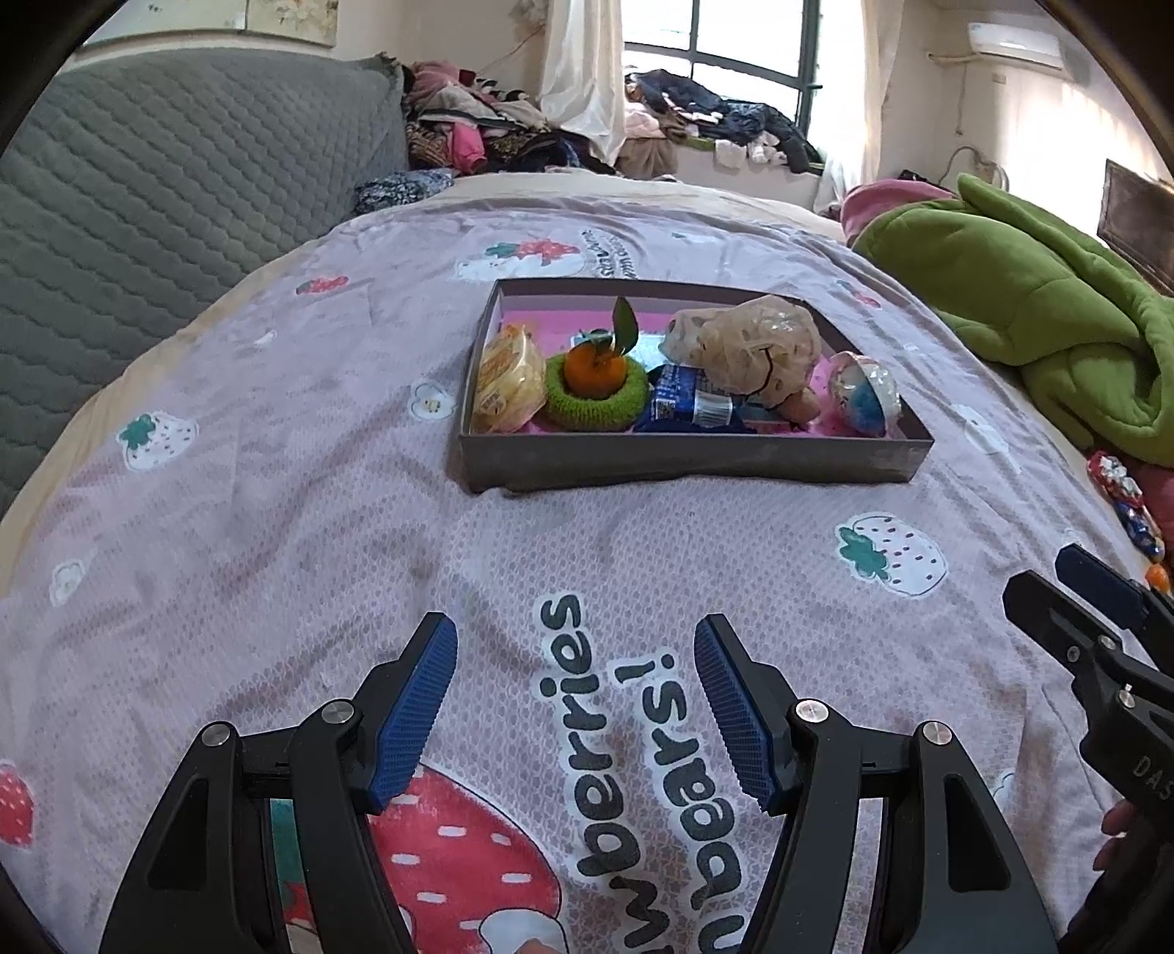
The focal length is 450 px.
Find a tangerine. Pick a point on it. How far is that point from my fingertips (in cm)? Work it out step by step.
Where the fingertips would meet: at (579, 621), depth ≈ 13.1 cm
Tangerine: at (593, 372), depth ≈ 26.7 cm
Ahead = object depth - fingertip depth = 26.7 - 13.1 = 13.6 cm
Right of the fingertips ≈ 0.8 cm
Down from the fingertips ≈ -11.4 cm
Straight-line distance = √(ahead² + right² + down²) = √(13.6² + 0.8² + (-11.4)²) = 17.8 cm
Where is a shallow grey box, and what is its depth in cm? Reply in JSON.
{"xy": [519, 461], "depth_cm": 22.5}
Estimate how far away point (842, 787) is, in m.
0.05
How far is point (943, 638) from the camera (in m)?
0.16
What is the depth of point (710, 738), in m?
0.14
